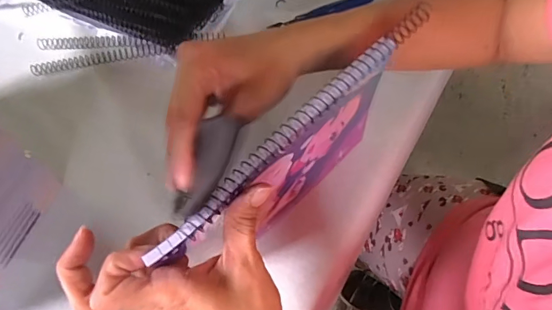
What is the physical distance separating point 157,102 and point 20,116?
14.7cm

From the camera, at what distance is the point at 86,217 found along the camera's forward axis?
383mm

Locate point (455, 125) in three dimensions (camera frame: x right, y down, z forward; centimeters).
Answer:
(54.4, -9.1, 123.7)

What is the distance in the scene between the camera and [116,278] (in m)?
0.214

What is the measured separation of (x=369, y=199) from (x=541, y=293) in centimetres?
15.3

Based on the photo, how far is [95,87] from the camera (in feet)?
1.441

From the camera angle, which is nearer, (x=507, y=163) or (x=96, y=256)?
(x=96, y=256)

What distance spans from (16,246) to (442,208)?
0.453 metres

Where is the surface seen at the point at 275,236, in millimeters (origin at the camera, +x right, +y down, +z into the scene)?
(0, 70, 355)

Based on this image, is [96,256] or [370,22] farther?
[96,256]

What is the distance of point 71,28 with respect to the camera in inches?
18.27

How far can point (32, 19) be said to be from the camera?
468 mm

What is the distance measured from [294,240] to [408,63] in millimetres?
178

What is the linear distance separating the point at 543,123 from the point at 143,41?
3.876ft

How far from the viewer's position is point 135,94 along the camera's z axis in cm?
43.2

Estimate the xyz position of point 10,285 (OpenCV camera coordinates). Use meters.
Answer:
(-0.226, 0.111, 0.360)

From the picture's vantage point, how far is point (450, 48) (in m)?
0.333

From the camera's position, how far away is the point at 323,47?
0.925 ft

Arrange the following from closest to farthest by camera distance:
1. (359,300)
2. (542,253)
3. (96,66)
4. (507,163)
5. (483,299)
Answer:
1. (542,253)
2. (483,299)
3. (96,66)
4. (359,300)
5. (507,163)

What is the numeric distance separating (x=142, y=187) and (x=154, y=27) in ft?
0.613

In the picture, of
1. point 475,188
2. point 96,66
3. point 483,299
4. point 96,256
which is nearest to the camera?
point 483,299

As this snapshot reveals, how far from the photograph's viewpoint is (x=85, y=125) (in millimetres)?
425

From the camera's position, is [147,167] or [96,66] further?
[96,66]
